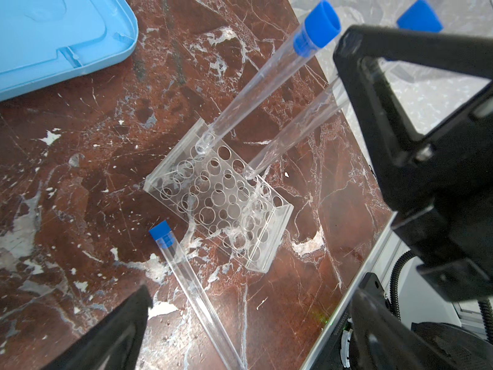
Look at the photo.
Operator: Where the blue cap at pixel (320, 28) is the reference, is the blue lid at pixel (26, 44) right or left of it in the photo?
Robot: left
Operator: compared to the blue cap at pixel (320, 28), is the blue lid closer to or farther from the camera?
Robot: farther
Operator: Should the gripper go up or down in the frame to retreat from the blue cap at pixel (320, 28)?
Robot: down
